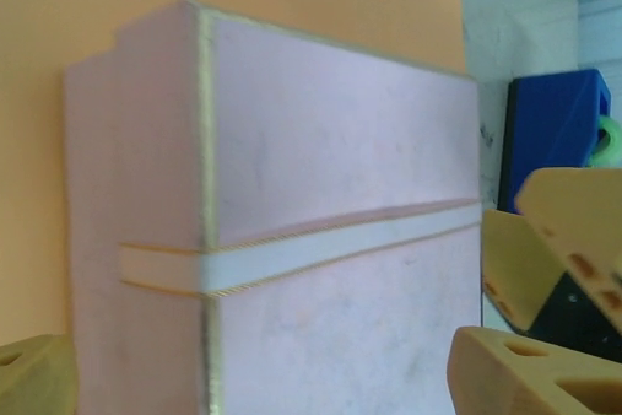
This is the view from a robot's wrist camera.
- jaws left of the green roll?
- Yes.
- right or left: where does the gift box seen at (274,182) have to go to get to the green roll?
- Right.
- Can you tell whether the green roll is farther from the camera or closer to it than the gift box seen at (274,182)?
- Farther.
